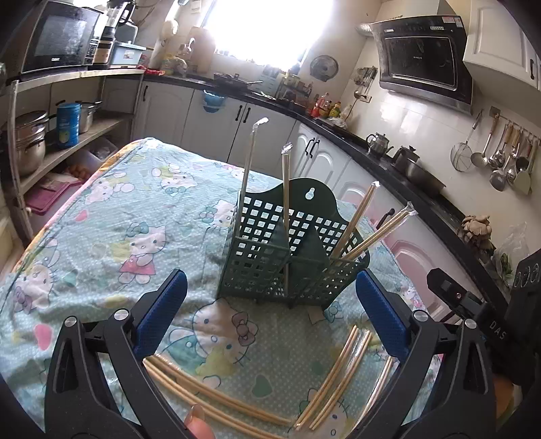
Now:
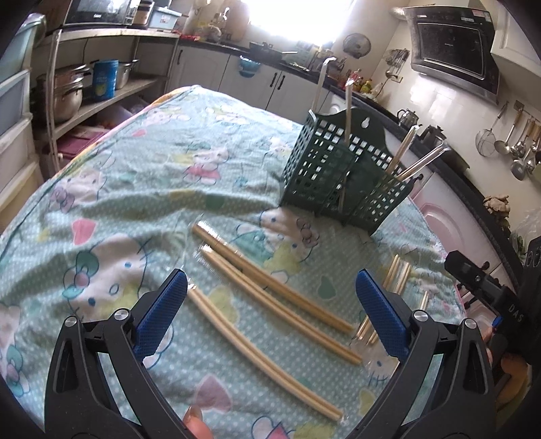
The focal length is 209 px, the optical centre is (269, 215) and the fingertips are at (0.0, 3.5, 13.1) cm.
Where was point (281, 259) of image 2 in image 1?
[214, 363]
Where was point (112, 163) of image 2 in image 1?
[57, 259]
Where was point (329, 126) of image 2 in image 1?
[264, 205]
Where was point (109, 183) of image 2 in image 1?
[56, 285]
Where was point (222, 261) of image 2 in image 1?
[156, 371]
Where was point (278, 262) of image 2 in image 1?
[210, 367]
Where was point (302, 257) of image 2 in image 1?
[237, 358]
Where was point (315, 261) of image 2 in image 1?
[250, 361]
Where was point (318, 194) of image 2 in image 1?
[259, 279]
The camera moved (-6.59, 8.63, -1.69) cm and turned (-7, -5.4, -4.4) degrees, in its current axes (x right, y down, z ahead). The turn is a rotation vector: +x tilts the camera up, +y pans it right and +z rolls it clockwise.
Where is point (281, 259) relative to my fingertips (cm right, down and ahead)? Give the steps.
In image 1: (214, 363)
Lens distortion: too large to triangulate
Depth by eye ≈ 21.7 cm
Right of the camera = (x − centre x) × depth / focal length = (281 − 269) × 21.7 / 209 = 1.2 cm
Down from the camera = (y − centre y) × depth / focal length = (259 − 215) × 21.7 / 209 = 4.6 cm
From the fingertips = (right, down, depth) − fingertips = (1.2, 4.6, 21.7) − (0.0, 3.5, 13.1) = (1.2, 1.1, 8.6) cm
Between the fingers? no
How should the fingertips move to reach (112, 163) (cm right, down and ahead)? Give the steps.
In image 1: (57, 259)
Lens distortion: too large to triangulate
Depth by eye ≈ 21.4 cm
Right of the camera ≈ -21.0 cm
Down from the camera ≈ -6.9 cm
From the fingertips = (right, down, depth) − fingertips = (-21.0, -6.9, 21.4) − (0.0, 3.5, 13.1) = (-21.0, -10.4, 8.3) cm
Between the fingers? no
